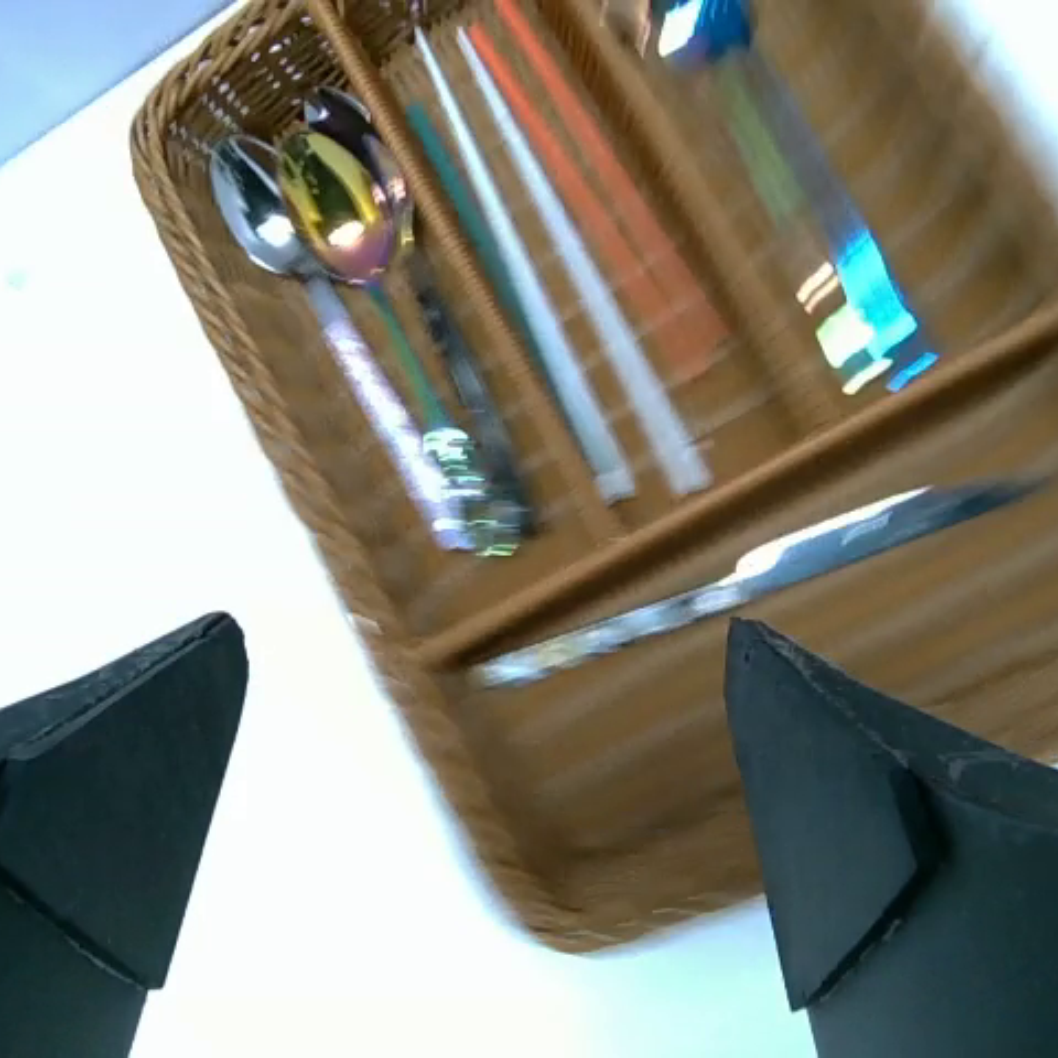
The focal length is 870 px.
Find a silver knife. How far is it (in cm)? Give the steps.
Location: (889, 523)
Endpoints: (475, 678), (1007, 478)
Span in the image = √((1007 − 475)² + (678 − 478)²) = 568 px
Real span ≈ 22.8 cm
Depth = focal length × real span ÷ span in the image = 870 × 22.8 ÷ 568 = 34.9 cm
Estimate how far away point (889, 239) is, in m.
0.348
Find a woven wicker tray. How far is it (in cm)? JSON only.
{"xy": [1050, 618], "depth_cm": 32.8}
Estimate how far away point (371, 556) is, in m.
0.353
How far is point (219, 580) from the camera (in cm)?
41.3
